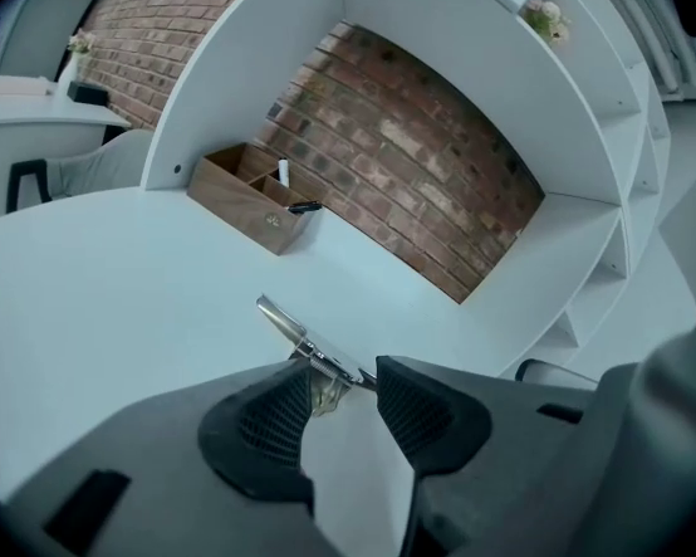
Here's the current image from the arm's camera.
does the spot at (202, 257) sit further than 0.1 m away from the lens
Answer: Yes
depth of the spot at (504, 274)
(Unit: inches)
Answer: 16.4 in
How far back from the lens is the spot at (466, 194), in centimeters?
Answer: 45.2 cm
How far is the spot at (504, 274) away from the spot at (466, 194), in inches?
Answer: 9.5 in
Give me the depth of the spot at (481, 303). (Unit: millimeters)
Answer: 443 mm
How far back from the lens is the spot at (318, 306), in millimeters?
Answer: 255 mm
